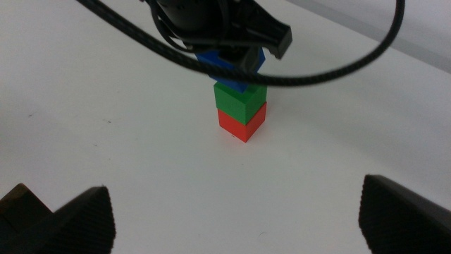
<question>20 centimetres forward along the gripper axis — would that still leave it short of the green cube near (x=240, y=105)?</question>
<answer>yes</answer>
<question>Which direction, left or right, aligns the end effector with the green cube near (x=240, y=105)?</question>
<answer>right</answer>
